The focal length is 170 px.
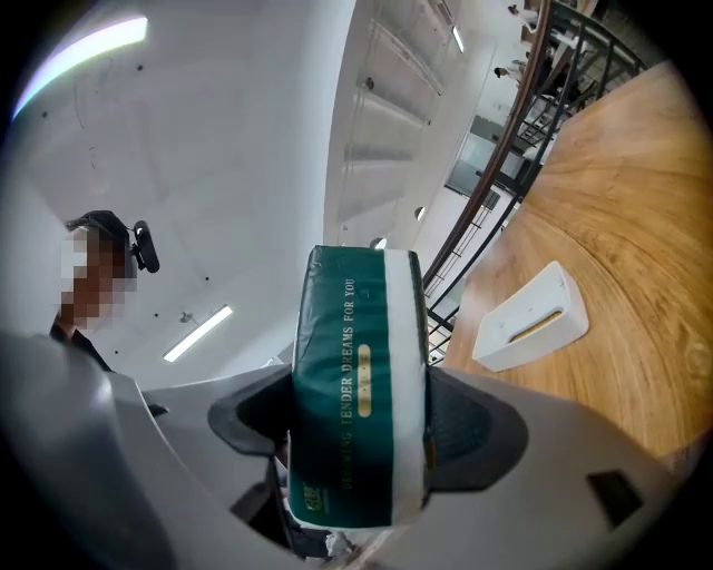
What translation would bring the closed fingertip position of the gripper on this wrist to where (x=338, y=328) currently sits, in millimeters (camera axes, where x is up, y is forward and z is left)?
(29, -18, 4)

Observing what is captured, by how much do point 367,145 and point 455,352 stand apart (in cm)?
439.1

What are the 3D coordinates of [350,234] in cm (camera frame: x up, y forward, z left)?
(144.6, 485.2, 22.6)

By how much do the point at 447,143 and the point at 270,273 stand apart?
258.89 inches

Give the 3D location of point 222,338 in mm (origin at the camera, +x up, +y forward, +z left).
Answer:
(-1117, 2765, 2723)

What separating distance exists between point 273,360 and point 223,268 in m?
1.95

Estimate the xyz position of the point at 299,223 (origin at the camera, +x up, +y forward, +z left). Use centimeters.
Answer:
(78.9, 207.5, 77.0)

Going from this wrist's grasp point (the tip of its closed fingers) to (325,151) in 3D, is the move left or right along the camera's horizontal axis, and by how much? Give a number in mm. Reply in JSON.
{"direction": "left", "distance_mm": 271}

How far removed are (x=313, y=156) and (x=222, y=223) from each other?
6.085 ft

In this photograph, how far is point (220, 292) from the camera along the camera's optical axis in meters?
2.69

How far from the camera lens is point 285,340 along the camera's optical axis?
329.6cm

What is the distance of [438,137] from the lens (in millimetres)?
4159

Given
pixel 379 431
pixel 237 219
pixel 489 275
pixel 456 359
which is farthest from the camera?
pixel 237 219

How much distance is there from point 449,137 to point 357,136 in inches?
139.45

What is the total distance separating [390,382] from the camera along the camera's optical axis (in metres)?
0.08

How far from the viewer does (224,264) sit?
2.51 meters

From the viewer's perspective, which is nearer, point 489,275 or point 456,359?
point 456,359

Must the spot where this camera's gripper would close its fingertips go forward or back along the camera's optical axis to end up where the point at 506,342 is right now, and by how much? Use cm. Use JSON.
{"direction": "forward", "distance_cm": 19.4}

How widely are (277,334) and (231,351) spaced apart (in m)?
1.11

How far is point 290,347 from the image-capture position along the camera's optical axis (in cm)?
324.1

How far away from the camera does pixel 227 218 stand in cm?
213.9

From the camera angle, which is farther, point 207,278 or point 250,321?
point 250,321

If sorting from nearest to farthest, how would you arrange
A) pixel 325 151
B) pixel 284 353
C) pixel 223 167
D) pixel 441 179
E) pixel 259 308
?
pixel 325 151 → pixel 223 167 → pixel 284 353 → pixel 259 308 → pixel 441 179

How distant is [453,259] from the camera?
6.40m

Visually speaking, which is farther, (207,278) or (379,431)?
(207,278)

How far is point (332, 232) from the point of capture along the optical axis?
6.468ft

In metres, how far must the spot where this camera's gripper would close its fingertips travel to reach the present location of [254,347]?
4.18
